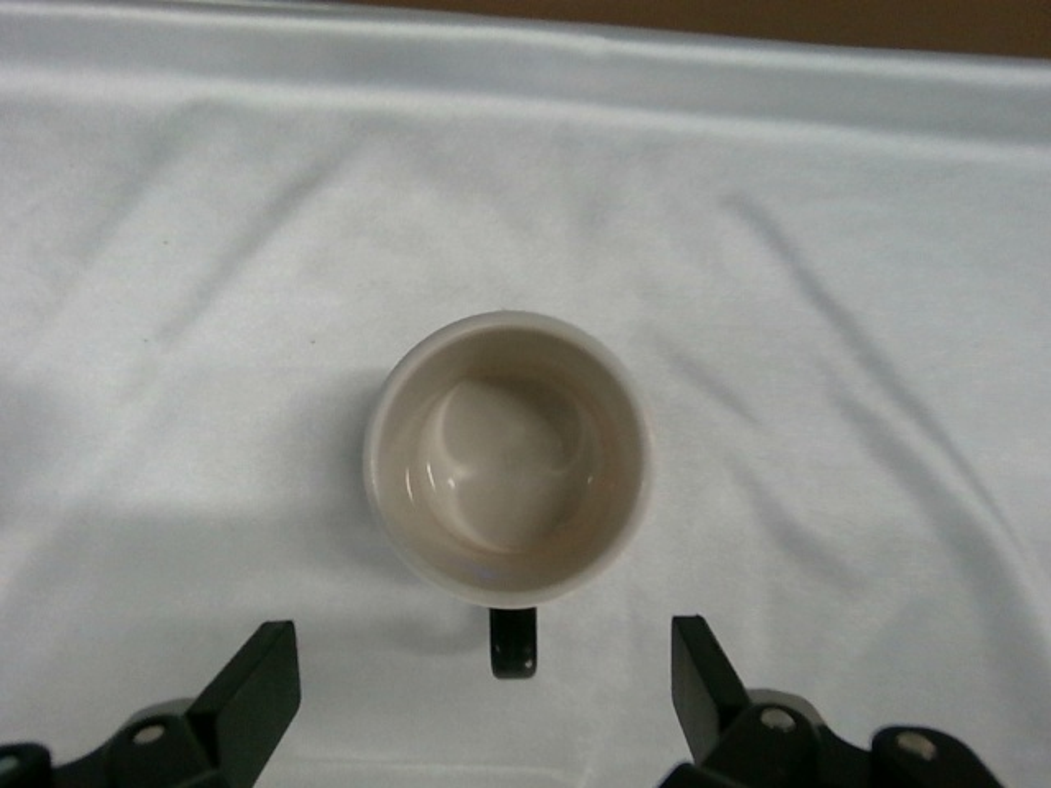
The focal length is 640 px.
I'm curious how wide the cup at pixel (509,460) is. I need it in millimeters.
103 mm.

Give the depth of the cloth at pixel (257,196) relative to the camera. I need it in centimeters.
29 cm.

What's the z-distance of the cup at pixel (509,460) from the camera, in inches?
11 in.

